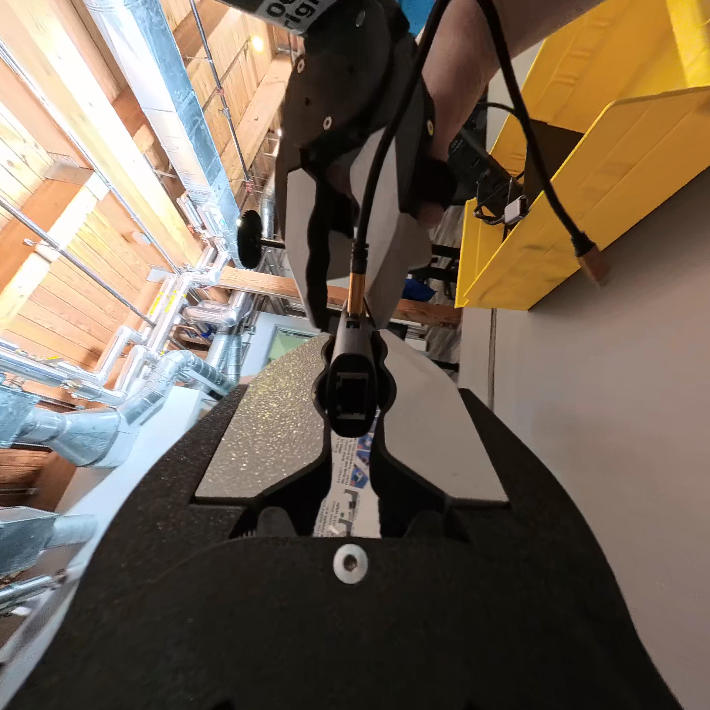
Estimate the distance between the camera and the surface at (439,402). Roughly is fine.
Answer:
89 mm
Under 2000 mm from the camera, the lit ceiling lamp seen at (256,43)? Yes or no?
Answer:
no
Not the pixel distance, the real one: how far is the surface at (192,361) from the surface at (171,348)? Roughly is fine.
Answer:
1046 mm
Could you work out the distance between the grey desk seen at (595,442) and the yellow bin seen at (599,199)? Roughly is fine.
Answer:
212 mm
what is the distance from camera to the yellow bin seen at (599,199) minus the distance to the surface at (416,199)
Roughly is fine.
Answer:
111 mm
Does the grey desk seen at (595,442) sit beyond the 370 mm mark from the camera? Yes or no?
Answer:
no
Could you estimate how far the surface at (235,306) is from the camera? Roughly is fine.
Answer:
3419 mm
